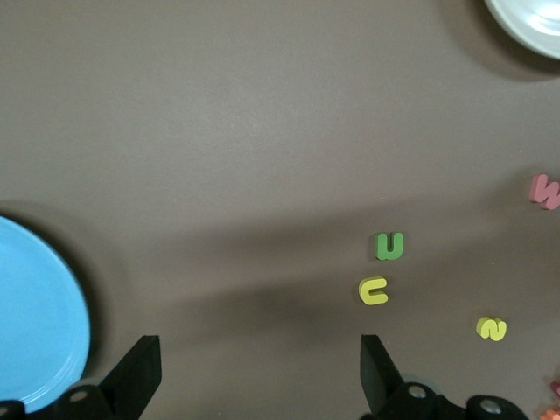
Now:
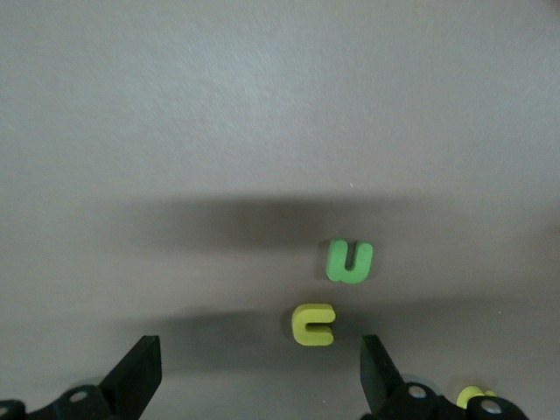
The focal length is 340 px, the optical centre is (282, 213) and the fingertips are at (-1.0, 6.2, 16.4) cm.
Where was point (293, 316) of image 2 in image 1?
[359, 287]
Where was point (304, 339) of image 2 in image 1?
[369, 301]
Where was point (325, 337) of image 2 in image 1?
[383, 297]
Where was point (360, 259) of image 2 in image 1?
[396, 243]
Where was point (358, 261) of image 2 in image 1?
[395, 244]
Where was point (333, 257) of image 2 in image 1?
[379, 245]
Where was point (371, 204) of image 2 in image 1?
[397, 206]
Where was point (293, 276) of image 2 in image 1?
[355, 261]
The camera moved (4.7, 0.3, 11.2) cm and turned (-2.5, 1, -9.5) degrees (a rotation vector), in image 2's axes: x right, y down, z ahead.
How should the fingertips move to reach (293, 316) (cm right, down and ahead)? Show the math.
Match in image 1: (359, 287)
Lens distortion: small
Corrected for the turn = (359, 287) rotated by (2.5, -1, 9.5) degrees = (340, 282)
Shift in x = 340 - 293 = 47 px
Pixels from centre = 340 - 282 = 58 px
Depth = (focal length × move right - pixels from centre × move ahead) / shift = (340 × 4.7 - 58 × 11.2) / 47 = (1598 - 649.6) / 47 = 948.4 / 47 = 20.2 cm
Right of the camera = (x - centre x) × depth / focal length = (293 - 282) × 20.2 / 340 = 0.7 cm
Down from the camera = (y - centre y) × depth / focal length = (316 - 213) × 20.2 / 340 = 6.1 cm
From the fingertips = (right, down, depth) - fingertips = (0.7, 6.1, 20.2) - (-1.0, 6.2, 16.4) = (1.7, -0.1, 3.8) cm
If I closed now, would that point be between the fingertips? no
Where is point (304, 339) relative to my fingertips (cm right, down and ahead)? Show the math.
Match in image 1: (369, 301)
Lens distortion: small
Corrected for the turn = (369, 301) rotated by (2.5, -1, 9.5) degrees = (348, 297)
Shift in x = 348 - 304 = 44 px
Pixels from centre = 348 - 282 = 66 px
Depth = (focal length × move right - pixels from centre × move ahead) / shift = (340 × 4.7 - 66 × 11.2) / 44 = (1598 - 739.2) / 44 = 858.8 / 44 = 19.5 cm
Right of the camera = (x - centre x) × depth / focal length = (304 - 282) × 19.5 / 340 = 1.3 cm
Down from the camera = (y - centre y) × depth / focal length = (339 - 213) × 19.5 / 340 = 7.2 cm
From the fingertips = (right, down, depth) - fingertips = (1.3, 7.2, 19.5) - (-1.0, 6.2, 16.4) = (2.3, 1.0, 3.1) cm
If I closed now, would that point be between the fingertips? no
